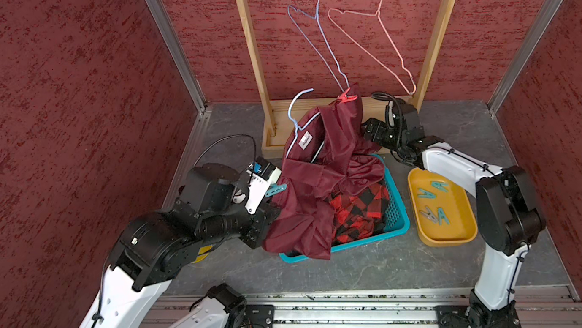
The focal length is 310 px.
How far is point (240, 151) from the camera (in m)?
1.101
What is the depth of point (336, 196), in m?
0.858
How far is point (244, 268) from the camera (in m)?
0.838
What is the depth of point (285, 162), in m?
0.567
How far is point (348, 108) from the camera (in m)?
0.724
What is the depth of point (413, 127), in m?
0.757
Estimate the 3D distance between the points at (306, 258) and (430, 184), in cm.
47.4
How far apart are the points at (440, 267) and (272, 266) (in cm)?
46.5
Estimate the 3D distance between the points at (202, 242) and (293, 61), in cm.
79.7
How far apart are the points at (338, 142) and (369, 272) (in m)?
0.408
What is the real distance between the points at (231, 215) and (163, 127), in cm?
66.4
